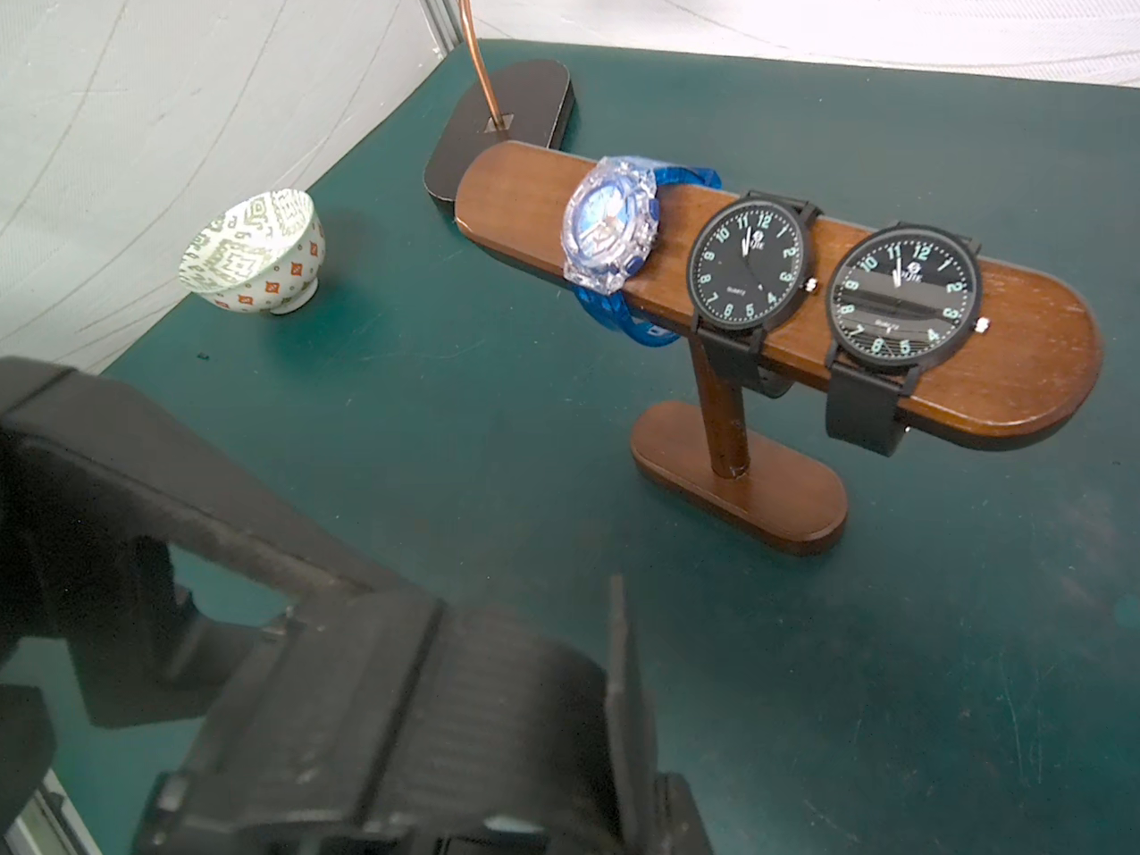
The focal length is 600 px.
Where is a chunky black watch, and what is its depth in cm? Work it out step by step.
Pixel: (752, 284)
Endpoints: (688, 274), (800, 301)
Size in the image = √((800 - 688)² + (301 - 274)²) = 115 px
Physical size ≈ 3.8 cm
Depth = focal length · physical size / size in the image = 600 · 3.8 / 115 = 19.8 cm
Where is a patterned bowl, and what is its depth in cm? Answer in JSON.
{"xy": [257, 284], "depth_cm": 46.6}
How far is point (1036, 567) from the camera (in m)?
0.277
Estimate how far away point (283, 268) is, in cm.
47.1
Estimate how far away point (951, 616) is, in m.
0.274
